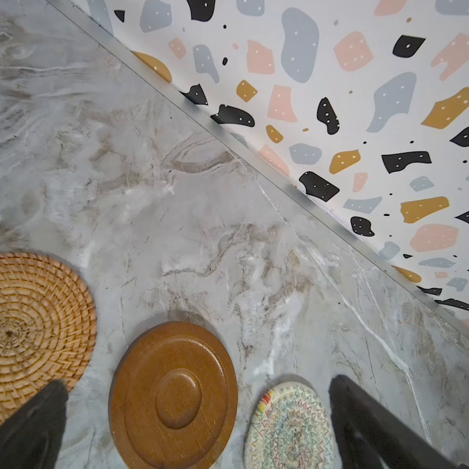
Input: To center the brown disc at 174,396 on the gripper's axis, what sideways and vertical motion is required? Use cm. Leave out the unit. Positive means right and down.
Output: [-1.5, 11.3]
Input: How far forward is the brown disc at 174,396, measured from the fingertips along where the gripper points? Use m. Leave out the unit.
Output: 0.081
